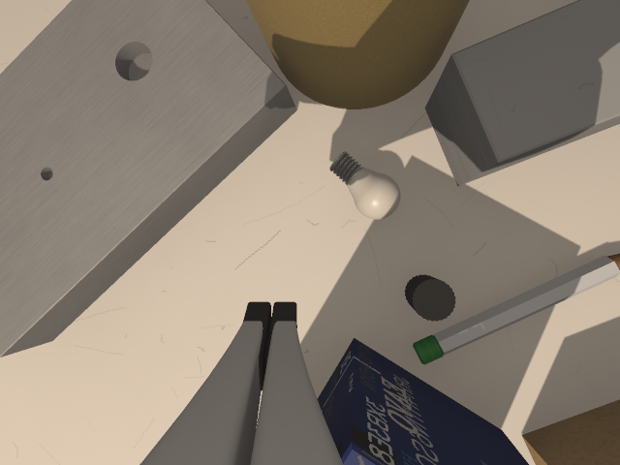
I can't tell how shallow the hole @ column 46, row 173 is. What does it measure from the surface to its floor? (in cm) 0.5
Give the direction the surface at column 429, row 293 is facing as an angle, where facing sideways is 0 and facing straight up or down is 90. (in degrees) 90
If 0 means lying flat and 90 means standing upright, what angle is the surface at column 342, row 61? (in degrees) 89
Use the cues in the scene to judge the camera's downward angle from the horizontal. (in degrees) 82
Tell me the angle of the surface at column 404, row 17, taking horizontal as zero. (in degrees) 89
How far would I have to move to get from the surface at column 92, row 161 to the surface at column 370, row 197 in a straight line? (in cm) 12.9
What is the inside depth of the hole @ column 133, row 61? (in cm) 1.0
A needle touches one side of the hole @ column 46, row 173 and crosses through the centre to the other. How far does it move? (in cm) 0.6
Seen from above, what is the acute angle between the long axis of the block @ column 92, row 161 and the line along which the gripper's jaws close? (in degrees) 42
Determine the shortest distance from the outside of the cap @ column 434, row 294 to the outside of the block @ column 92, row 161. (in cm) 10.2
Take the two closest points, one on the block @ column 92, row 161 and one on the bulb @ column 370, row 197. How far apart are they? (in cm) 3.6
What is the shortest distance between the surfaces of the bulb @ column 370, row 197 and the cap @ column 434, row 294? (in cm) 3.2
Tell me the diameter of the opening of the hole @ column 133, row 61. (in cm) 1.8
